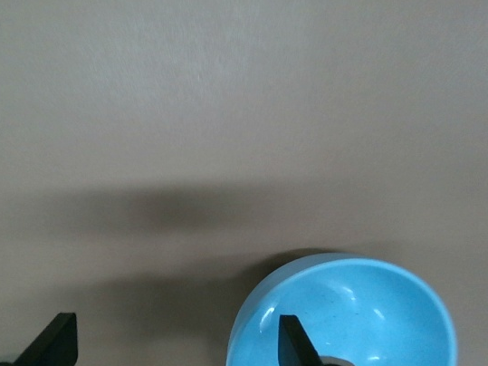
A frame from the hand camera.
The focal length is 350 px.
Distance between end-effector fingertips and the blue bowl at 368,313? 141 mm from the fingertips.
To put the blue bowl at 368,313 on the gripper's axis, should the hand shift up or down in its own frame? You'd move down.
